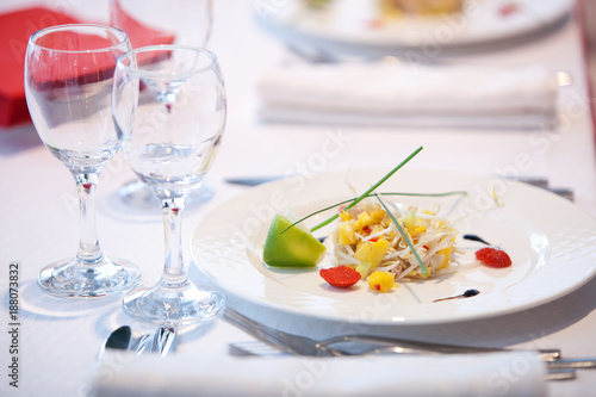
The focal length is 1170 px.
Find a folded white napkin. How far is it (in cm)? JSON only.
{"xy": [327, 377], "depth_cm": 67.3}
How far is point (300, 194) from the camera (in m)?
0.963
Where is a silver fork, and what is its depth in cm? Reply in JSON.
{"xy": [366, 341], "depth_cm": 73.4}
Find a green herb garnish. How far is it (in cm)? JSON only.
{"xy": [373, 196], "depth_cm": 88.5}
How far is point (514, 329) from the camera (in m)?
0.776
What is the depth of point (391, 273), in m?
0.813
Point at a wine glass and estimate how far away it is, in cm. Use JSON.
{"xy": [169, 157], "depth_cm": 74.6}
